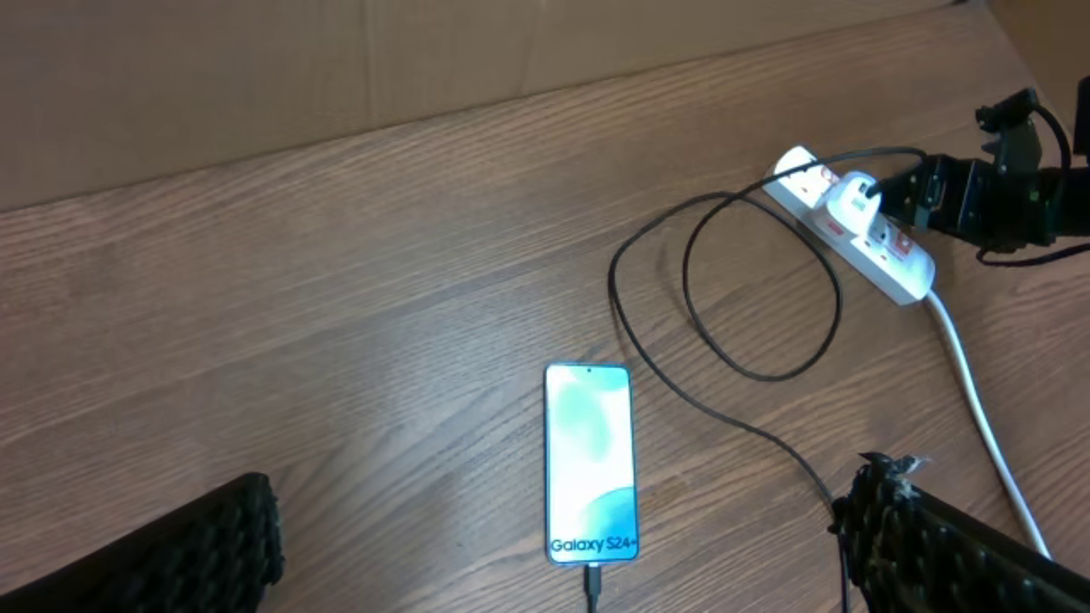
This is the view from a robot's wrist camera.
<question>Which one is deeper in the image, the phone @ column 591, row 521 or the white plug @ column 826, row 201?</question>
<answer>the white plug</answer>
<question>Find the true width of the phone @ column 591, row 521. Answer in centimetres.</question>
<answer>7.6 cm</answer>
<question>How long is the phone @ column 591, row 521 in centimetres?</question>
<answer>15.6 cm</answer>
